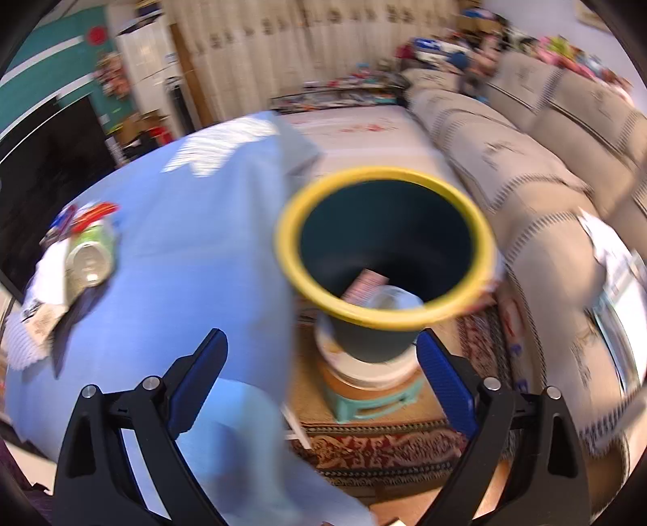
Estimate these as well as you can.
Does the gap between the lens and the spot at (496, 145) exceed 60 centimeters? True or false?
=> True
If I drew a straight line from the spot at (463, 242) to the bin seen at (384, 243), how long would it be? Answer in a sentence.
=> The 3D distance between the spot at (463, 242) and the bin seen at (384, 243) comes to 15.0 centimeters.
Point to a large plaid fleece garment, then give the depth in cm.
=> This photo doesn't show any large plaid fleece garment.
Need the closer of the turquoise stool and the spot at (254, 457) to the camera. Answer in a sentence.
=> The nearer to the camera, of the turquoise stool and the spot at (254, 457), is the spot at (254, 457).
